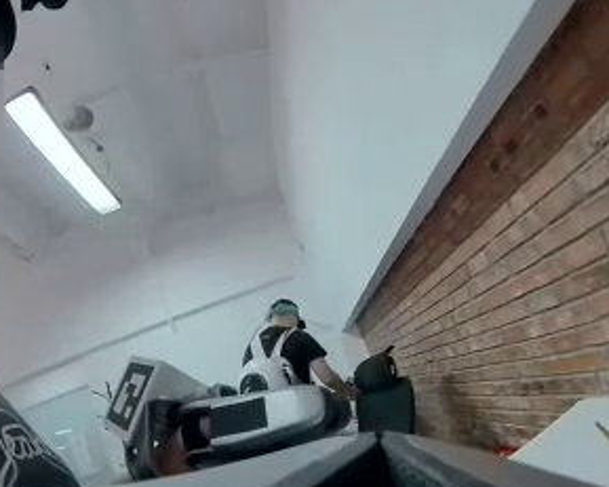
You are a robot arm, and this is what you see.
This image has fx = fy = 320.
Operator: what is distance of the point at <228, 300> to the camera
Robot: That's 3.11 meters.
Operator: what is distance of the point at <199, 235> to the camera
Robot: That's 3.40 meters.
Operator: what is distance of the point at <180, 262> to the camera
Robot: That's 3.28 meters.
Operator: what is distance of the point at <570, 66> to the camera
Robot: That's 0.42 meters.
Operator: what is distance of the point at <213, 401> to the camera
Robot: That's 0.20 meters.
